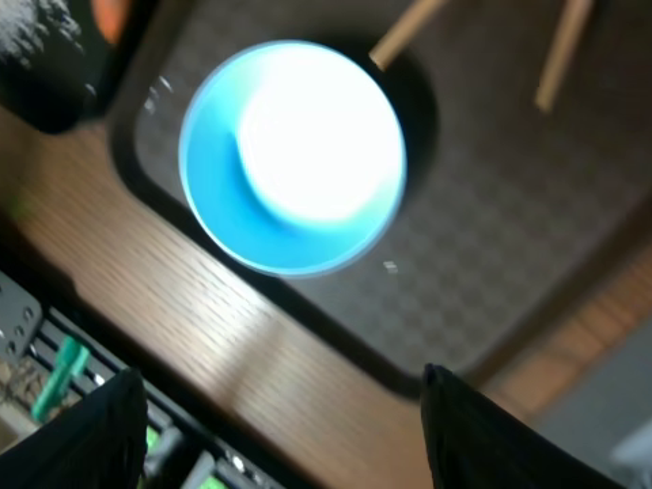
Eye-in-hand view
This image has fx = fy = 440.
| fingertips to the light-blue cup at [288, 245] | 17 cm |
